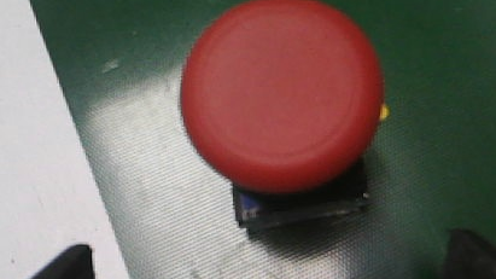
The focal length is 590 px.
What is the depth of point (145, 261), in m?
0.172
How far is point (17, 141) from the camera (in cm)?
26.4
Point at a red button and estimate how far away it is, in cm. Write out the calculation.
Position in the image: (284, 83)
Endpoints: (181, 94), (383, 94)
Size in pixels = 383 - 181 = 202 px
Actual size ~ 3.0 cm
Depth = focal length * actual size / size in pixels = 590 * 3.0 / 202 = 8.8 cm
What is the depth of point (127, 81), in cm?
19.0
